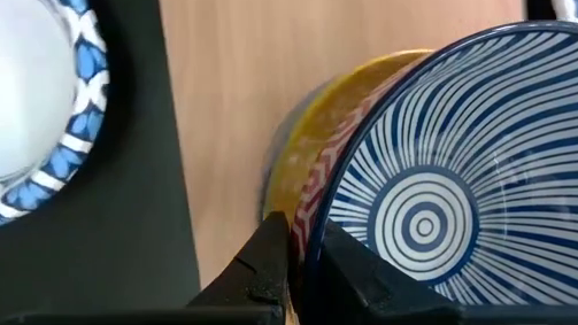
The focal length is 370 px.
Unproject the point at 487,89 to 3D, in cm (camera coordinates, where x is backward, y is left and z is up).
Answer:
(-12.3, -6.4, 2.4)

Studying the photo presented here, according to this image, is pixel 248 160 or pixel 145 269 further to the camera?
pixel 145 269

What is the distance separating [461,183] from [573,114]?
0.134 feet

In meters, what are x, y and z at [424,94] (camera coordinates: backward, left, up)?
(-0.122, -0.043, 0.022)

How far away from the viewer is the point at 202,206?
0.206 meters

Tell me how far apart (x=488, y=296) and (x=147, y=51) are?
0.753 ft

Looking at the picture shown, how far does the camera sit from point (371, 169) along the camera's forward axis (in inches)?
5.18

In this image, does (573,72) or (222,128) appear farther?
(222,128)

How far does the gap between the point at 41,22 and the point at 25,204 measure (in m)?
0.116

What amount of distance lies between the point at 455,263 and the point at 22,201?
0.724ft

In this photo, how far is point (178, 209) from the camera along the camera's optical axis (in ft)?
0.811

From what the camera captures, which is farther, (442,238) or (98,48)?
(98,48)

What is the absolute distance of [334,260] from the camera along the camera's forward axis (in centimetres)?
7.5

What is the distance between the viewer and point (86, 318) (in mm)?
34

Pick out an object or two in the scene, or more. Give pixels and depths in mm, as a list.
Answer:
- top bowl [478, 213]: 145 mm

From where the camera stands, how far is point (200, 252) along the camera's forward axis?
0.208 meters

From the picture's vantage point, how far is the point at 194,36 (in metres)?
0.199

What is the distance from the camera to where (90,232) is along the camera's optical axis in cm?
24.4
